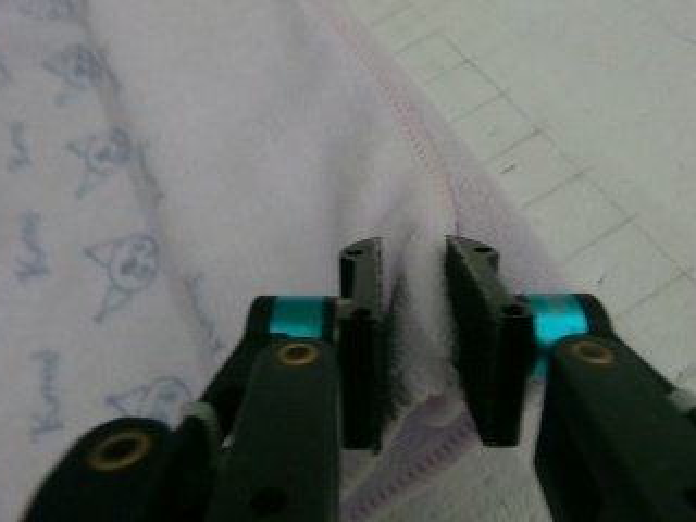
> Which object has the greater depth, the surface at [425, 364] or the surface at [451, 22]? Use a full sentence.
In this photo, of the surface at [425, 364] and the surface at [451, 22], the more distant one is the surface at [451, 22].
> Tell me how far into the scene the surface at [392, 170] sits, measured from the camera. Use a full sentence.
Seen from the camera, the surface at [392, 170] lies at a depth of 128 millimetres.
> Estimate depth: the surface at [612, 157]. Use a full sentence.
The range from the camera to the surface at [612, 157] is 137 millimetres.
> What depth would a depth sensor at the camera report for the surface at [281, 118]? Use a full sentence.
The picture puts the surface at [281, 118] at a depth of 164 millimetres.
> Estimate the camera's range to the surface at [551, 322]. Use a full sentence.
From the lens, the surface at [551, 322] is about 76 millimetres away.
> Give me the range from the camera to the surface at [623, 362]. Use a full sentence.
Along the camera's viewing axis, the surface at [623, 362] is 65 millimetres out.
